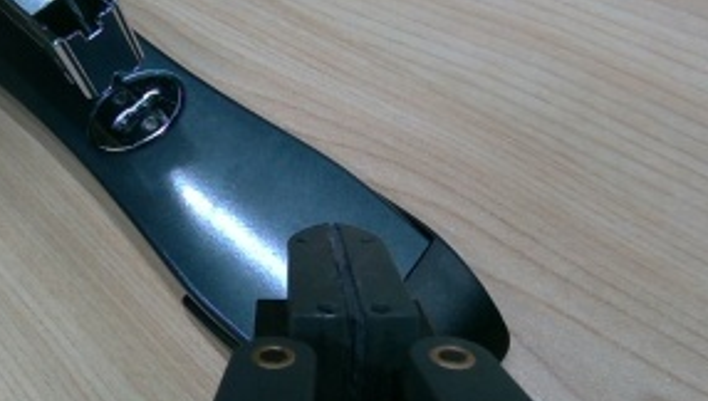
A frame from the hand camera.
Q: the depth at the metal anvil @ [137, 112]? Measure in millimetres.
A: It's 139 millimetres away.
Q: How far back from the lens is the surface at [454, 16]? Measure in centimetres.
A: Somewhere near 17.7 centimetres.
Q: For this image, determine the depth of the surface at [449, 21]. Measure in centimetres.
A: Approximately 17.6 centimetres.
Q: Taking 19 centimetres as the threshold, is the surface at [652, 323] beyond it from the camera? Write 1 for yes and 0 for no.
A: 0
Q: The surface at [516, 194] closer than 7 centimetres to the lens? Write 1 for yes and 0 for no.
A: 0
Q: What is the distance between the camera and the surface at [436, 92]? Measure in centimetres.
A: About 16.2 centimetres from the camera.
